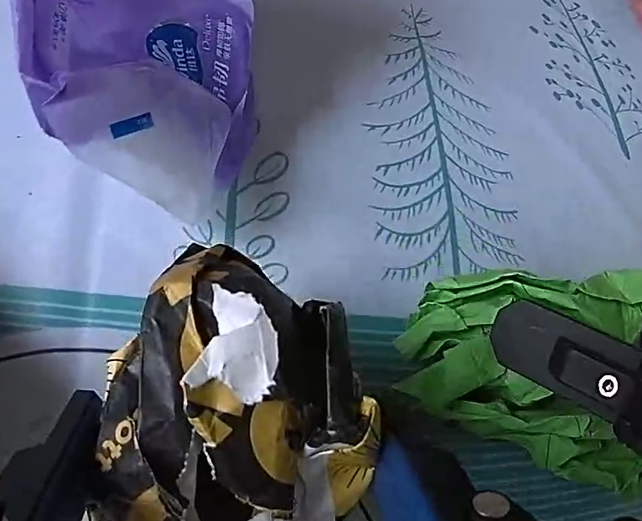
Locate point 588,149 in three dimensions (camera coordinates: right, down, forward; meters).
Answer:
(0.131, -0.052, 0.221)

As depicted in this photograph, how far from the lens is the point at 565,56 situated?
0.242 metres

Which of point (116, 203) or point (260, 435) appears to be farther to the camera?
point (116, 203)

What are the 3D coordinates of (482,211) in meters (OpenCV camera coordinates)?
(0.063, -0.019, 0.192)

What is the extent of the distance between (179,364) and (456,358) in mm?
82

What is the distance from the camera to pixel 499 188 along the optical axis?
0.648 ft

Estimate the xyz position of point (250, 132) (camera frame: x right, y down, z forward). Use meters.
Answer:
(-0.023, -0.043, 0.169)

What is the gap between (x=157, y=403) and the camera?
0.088 metres

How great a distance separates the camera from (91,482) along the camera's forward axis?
88 millimetres

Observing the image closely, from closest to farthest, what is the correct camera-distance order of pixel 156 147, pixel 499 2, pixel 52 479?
pixel 52 479
pixel 156 147
pixel 499 2

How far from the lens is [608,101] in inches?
9.41

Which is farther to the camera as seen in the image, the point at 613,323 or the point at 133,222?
the point at 133,222

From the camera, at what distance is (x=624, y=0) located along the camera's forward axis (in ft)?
0.959

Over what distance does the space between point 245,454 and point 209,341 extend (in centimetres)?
2.2

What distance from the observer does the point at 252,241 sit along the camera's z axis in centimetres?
16.6

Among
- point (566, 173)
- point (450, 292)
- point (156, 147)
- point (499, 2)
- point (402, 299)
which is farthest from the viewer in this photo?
point (499, 2)

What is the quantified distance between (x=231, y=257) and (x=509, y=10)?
22.6 cm

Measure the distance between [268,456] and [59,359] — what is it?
0.087 m

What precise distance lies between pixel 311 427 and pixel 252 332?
0.021 m

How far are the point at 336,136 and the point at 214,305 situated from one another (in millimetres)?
110

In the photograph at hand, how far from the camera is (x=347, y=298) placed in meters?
0.167

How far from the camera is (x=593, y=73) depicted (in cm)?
24.4

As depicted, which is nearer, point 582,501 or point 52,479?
point 52,479
